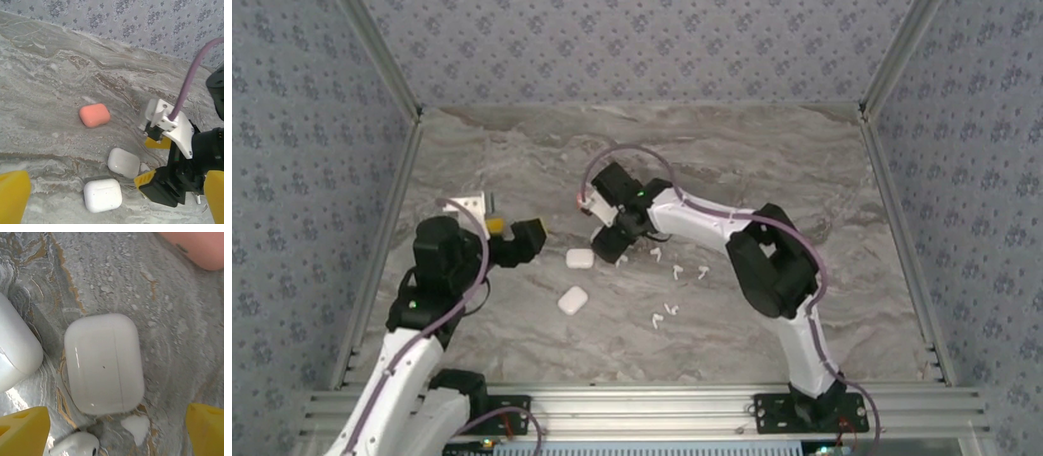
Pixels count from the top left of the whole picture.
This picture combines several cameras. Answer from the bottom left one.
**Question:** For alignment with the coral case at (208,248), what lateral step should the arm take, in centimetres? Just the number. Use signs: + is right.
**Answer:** +5.4

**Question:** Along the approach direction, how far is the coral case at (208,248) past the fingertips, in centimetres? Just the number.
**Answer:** 5.0

